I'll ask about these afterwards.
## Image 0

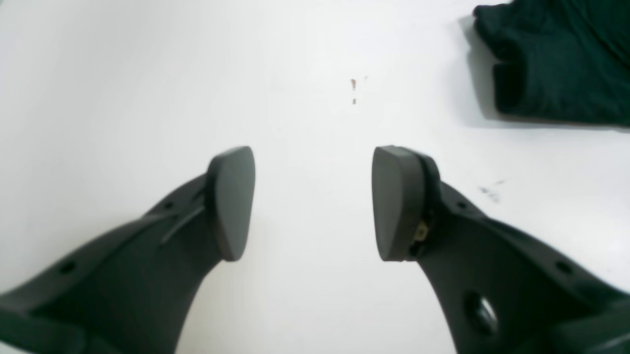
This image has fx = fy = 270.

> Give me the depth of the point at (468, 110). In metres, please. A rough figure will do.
It's 0.20m away.
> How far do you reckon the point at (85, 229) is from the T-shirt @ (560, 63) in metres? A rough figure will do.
Straight line: 0.37m.
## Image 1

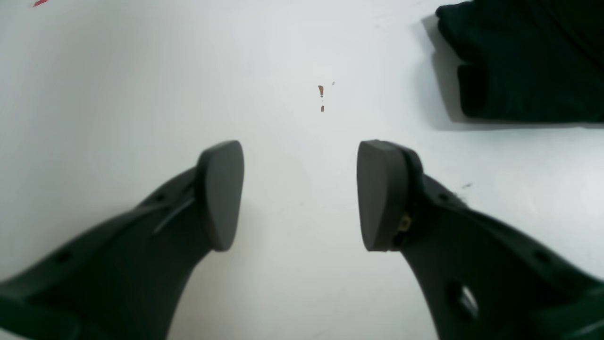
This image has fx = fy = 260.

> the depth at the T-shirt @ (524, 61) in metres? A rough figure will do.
Somewhere near 0.19m.
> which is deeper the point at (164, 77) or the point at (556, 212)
That's the point at (164, 77).
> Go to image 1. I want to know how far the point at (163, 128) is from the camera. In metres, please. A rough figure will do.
Somewhere near 0.21m.
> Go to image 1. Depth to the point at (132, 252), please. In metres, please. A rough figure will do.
About 0.06m.
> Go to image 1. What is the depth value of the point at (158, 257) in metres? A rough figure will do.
I'd estimate 0.07m.
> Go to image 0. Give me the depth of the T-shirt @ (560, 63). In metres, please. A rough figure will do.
Approximately 0.19m.
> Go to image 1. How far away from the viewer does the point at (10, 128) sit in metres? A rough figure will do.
Looks like 0.22m.
